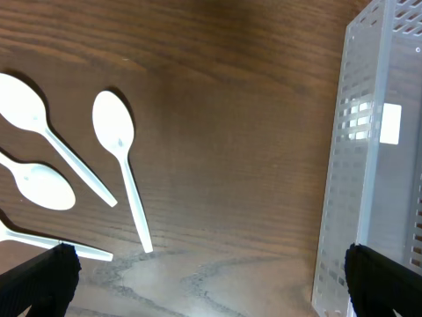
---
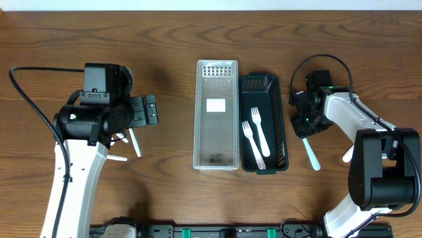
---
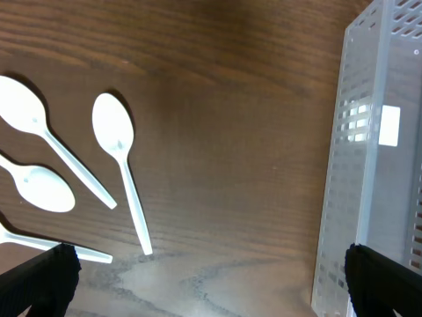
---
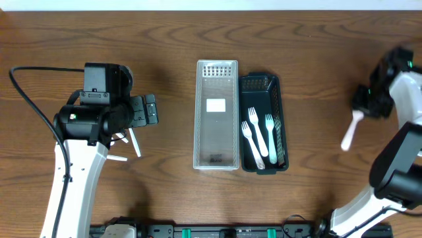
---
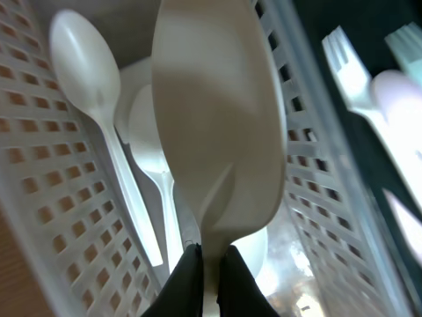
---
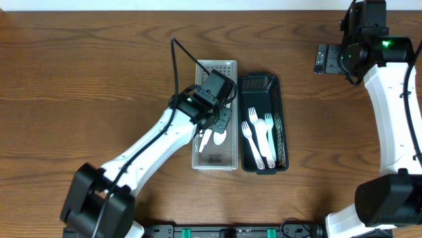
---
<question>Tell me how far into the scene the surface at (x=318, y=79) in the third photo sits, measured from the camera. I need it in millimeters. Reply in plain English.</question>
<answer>Maybe 321mm.</answer>
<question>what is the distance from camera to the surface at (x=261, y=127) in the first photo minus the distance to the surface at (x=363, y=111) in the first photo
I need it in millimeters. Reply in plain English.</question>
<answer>by 55mm</answer>
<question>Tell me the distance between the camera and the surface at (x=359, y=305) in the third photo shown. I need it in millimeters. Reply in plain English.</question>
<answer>Maybe 86mm.</answer>
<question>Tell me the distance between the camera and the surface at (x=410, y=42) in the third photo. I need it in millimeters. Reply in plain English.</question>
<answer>Its depth is about 329mm.</answer>
